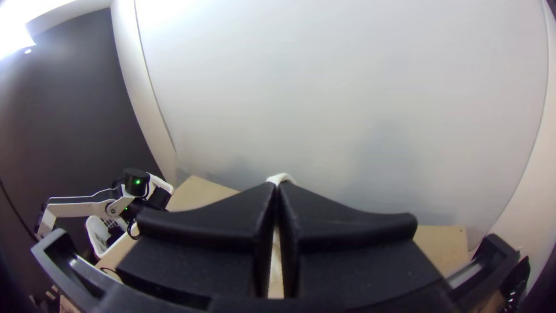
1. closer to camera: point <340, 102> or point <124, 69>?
point <340, 102>
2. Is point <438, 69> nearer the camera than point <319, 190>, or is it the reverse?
point <438, 69>
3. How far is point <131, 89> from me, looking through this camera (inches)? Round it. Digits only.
49
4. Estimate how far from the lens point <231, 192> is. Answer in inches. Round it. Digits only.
31
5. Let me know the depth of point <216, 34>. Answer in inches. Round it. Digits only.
25
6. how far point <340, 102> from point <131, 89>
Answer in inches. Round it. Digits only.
60
